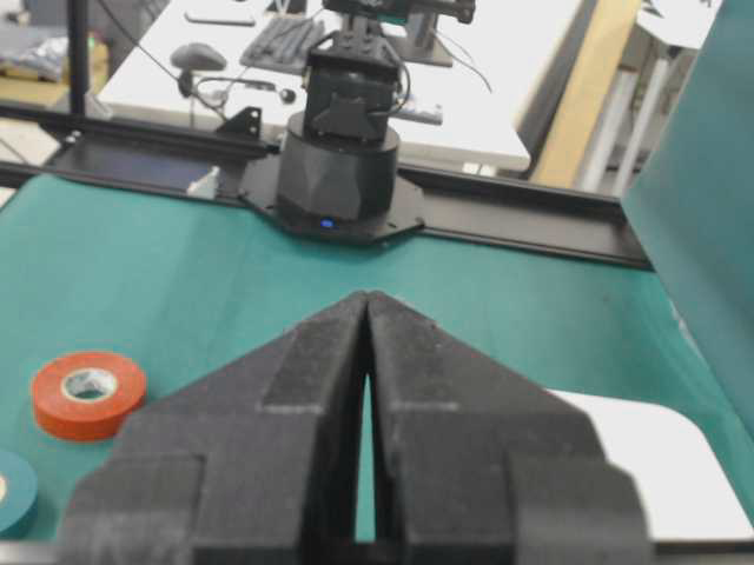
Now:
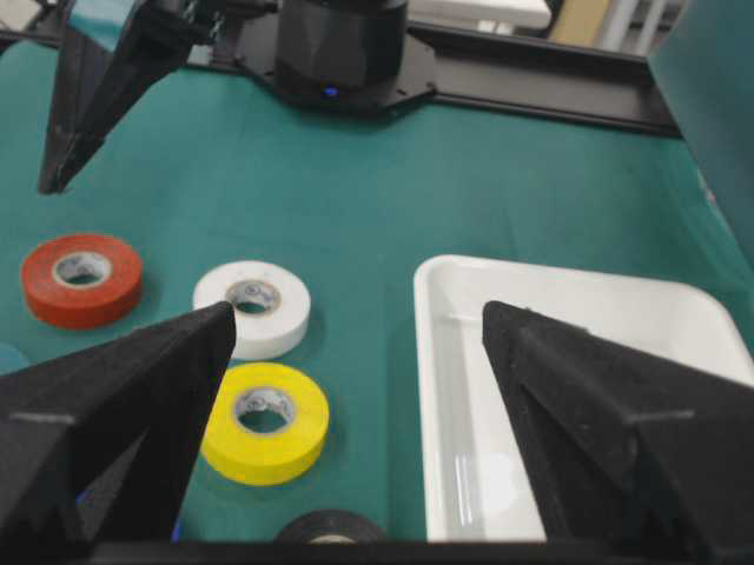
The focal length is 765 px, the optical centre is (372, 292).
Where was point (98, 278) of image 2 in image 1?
[103, 393]
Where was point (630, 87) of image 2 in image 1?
[606, 225]
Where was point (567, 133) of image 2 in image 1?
[547, 265]
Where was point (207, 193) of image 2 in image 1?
[209, 315]
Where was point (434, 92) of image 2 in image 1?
[422, 226]
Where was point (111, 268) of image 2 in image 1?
[116, 384]
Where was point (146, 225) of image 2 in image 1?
[151, 344]
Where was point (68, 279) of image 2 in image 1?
[76, 394]
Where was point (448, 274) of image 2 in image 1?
hidden
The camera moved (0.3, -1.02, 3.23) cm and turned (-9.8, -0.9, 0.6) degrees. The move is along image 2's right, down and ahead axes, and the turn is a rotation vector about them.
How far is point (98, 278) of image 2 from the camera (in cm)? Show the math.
In image 1: (103, 393)
Lens distortion: small
With the camera's turn undone = (103, 393) rotated by (9.8, 0.9, -0.6) degrees = (119, 264)
Disparity in x = 119 - 98 = 21 px
Pixels from centre = 119 - 372 = -253 px
Depth = (focal length * move right - pixels from centre * move ahead) / disparity = (765 * 0.3 - (-253) * 3.23) / 21 = (229.5 - (-817.19)) / 21 = 1046.69 / 21 = 49.8 cm
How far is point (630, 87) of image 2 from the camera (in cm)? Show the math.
In image 1: (606, 225)
Lens distortion: small
With the camera's turn undone = (606, 225) rotated by (9.8, 0.9, -0.6) degrees = (625, 86)
Disparity in x = 625 - 630 = -5 px, too small to triangulate
Estimated depth ≈ 86.0 cm
